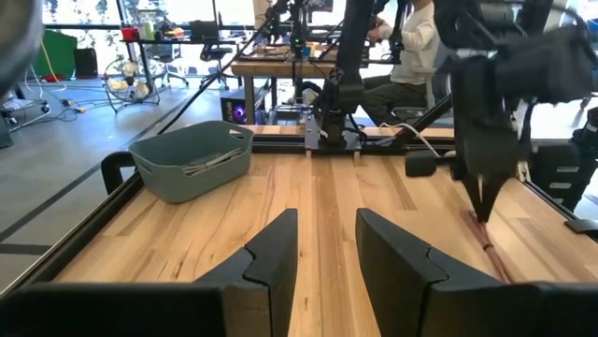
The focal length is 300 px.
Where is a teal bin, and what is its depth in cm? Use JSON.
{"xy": [190, 159], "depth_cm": 63.8}
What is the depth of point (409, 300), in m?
0.066
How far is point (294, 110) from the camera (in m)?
2.916
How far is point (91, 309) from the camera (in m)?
0.036
